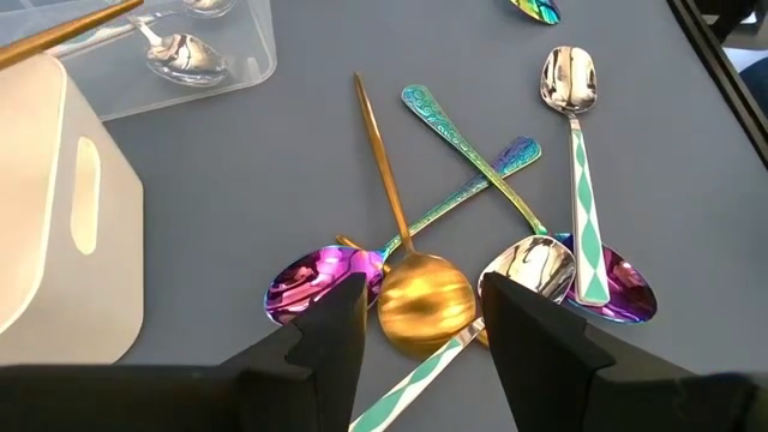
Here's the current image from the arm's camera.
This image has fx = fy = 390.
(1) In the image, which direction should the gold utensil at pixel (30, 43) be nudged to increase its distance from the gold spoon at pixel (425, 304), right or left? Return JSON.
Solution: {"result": "left"}
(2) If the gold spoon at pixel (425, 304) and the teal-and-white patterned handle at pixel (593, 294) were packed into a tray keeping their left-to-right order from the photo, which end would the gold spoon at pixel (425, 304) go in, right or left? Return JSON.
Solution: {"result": "left"}
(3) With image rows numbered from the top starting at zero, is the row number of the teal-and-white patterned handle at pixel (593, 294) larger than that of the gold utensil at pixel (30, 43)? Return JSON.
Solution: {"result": "yes"}
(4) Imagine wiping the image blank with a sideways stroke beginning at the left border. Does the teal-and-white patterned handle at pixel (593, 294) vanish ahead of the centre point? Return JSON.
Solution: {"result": "no"}
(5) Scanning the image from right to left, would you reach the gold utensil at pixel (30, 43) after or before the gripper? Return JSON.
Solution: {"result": "after"}
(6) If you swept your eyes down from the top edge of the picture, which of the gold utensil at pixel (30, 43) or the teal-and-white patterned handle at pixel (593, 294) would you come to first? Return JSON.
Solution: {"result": "the gold utensil"}
